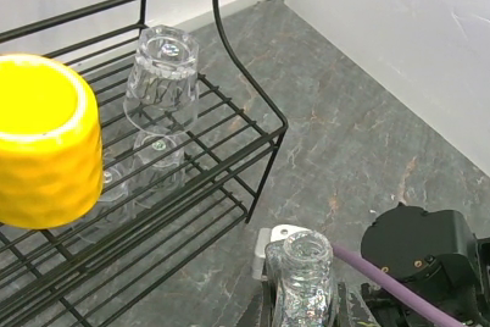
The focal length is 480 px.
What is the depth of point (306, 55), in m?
0.770
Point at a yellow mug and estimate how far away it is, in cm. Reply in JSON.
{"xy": [21, 131], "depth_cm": 27.7}
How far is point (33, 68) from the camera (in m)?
0.300
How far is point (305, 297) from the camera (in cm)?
11.7
